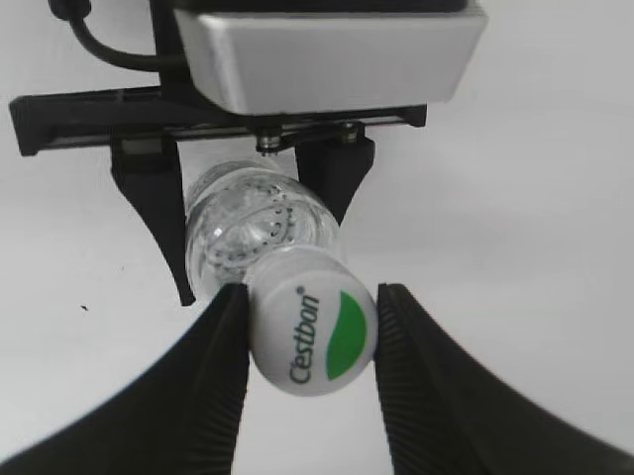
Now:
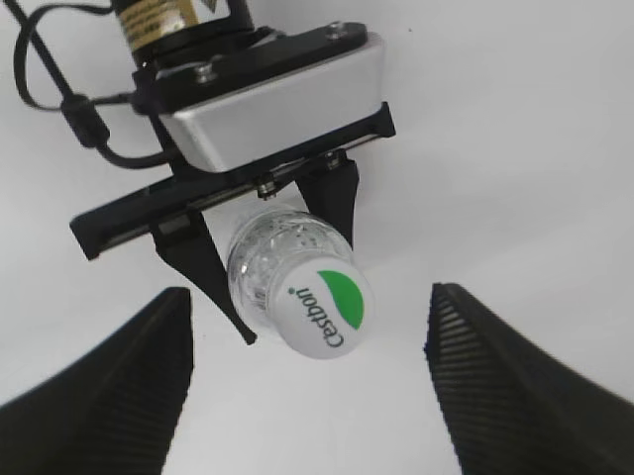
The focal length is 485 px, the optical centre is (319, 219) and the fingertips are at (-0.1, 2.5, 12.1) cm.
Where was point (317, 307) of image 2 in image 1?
[311, 327]
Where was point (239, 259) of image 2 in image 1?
[212, 216]
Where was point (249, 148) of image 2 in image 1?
[284, 95]
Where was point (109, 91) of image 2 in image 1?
out of view
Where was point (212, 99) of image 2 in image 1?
[258, 14]
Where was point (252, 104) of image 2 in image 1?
[307, 37]
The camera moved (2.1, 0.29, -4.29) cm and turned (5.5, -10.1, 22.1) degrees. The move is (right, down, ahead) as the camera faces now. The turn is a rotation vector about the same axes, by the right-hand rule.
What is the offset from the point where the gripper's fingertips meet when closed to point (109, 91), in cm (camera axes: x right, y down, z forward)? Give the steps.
In image 1: out of view, so can't triangulate
Depth by eye ≈ 28.9 cm
Right of the camera = (x - centre x) × depth / focal length = (109 - 319) × 28.9 / 485 = -12.5 cm
Down from the camera = (y - centre y) × depth / focal length = (91 - 219) × 28.9 / 485 = -7.6 cm
Offset = (right, down, depth) - fingertips = (-12.5, -7.6, 28.9) - (-0.1, 2.5, 12.1) = (-12.4, -10.1, 16.8) cm
Would the fingertips close on that exact spot? no
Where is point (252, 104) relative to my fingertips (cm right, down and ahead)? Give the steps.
In image 1: (307, 37)
Lens distortion: small
With the camera's turn undone = (307, 37) rotated by (-5.5, 10.1, -22.1) degrees = (333, 89)
Disparity in x = 333 - 252 = 81 px
Pixels from centre = 333 - 319 = 14 px
Depth = (focal length × move right - pixels from centre × move ahead) / disparity = (485 × 2.1 - 14 × (-4.29)) / 81 = (1018.5 - (-60.06)) / 81 = 1078.56 / 81 = 13.3 cm
Right of the camera = (x - centre x) × depth / focal length = (252 - 319) × 13.3 / 485 = -1.8 cm
Down from the camera = (y - centre y) × depth / focal length = (104 - 219) × 13.3 / 485 = -3.2 cm
Offset = (right, down, depth) - fingertips = (-1.8, -3.2, 13.3) - (-0.1, 2.5, 12.1) = (-1.7, -5.7, 1.2) cm
Would the fingertips close on that exact spot? no
